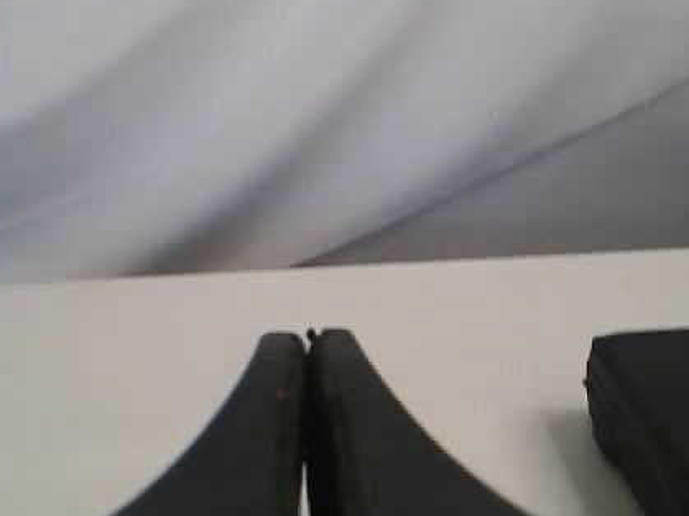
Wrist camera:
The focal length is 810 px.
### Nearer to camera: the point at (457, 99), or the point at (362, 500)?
point at (362, 500)

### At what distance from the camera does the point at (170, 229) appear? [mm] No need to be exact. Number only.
979

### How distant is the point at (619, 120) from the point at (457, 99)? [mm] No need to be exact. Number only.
190

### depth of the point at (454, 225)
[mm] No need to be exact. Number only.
997

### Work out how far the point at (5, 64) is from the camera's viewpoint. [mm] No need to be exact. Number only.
902

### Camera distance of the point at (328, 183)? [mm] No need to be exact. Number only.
964

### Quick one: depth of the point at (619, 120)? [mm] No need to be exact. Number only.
955

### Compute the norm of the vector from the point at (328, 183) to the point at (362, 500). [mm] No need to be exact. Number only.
898

